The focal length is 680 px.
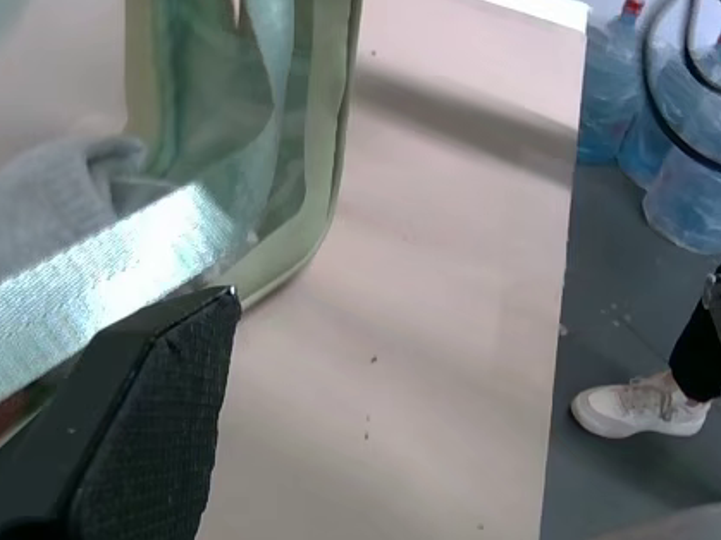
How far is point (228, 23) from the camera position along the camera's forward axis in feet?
0.72

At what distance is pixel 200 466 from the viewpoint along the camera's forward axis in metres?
0.09

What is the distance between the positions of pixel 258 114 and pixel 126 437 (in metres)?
0.17

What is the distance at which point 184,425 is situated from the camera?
8.1 centimetres

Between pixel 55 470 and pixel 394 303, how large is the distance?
221mm

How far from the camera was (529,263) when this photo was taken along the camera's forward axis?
1.038 ft

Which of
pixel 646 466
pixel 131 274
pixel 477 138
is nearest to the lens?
pixel 131 274

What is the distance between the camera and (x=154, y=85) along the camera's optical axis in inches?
10.18

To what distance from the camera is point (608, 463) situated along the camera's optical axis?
1.03m

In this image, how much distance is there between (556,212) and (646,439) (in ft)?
2.83

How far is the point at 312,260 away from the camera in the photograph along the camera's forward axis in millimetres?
289

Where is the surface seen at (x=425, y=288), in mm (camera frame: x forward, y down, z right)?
(289, 8, 28)

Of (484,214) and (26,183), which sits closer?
(26,183)

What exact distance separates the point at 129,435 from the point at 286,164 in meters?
0.20

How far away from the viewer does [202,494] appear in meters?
0.09

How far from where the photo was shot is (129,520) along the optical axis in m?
0.07

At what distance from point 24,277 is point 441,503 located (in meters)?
0.14

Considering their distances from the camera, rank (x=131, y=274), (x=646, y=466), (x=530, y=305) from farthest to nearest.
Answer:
(x=646, y=466) > (x=530, y=305) > (x=131, y=274)

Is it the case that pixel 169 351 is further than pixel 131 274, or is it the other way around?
pixel 131 274

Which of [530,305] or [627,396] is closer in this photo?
[530,305]

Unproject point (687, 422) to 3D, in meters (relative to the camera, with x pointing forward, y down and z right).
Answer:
(1.059, 0.248, 0.530)

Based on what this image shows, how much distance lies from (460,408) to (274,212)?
10.1 centimetres

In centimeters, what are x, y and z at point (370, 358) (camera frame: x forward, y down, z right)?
(25.2, 3.3, 0.4)
